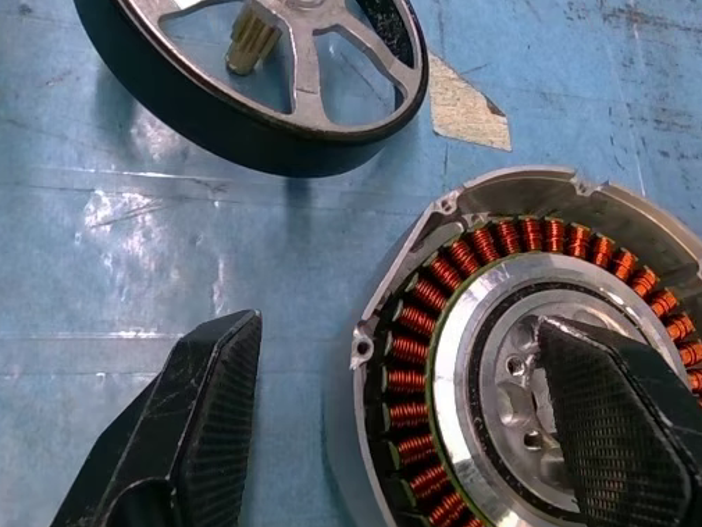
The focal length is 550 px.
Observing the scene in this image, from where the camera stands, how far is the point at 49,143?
0.394 ft

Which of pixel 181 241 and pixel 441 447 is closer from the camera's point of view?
pixel 441 447

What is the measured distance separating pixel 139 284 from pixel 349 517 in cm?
6.7

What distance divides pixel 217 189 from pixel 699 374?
11.8 cm

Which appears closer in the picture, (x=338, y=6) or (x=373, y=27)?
(x=338, y=6)

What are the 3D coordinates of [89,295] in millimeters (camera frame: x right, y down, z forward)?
(-55, 7, 113)

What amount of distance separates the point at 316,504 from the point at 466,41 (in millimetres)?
137

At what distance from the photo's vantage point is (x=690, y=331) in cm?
12.6

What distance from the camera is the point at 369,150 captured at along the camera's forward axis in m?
0.121

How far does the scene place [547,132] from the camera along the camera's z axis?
6.59 inches

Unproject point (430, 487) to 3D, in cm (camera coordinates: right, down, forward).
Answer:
(1.4, 4.0, 9.7)

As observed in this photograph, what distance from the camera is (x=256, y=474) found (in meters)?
0.111

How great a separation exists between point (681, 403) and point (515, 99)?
0.386 feet

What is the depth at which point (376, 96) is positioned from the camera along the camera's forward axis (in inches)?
5.97

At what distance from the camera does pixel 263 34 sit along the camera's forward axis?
128mm

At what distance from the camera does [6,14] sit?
4.98 inches

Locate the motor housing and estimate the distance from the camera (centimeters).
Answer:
(549,416), 10.5 centimeters
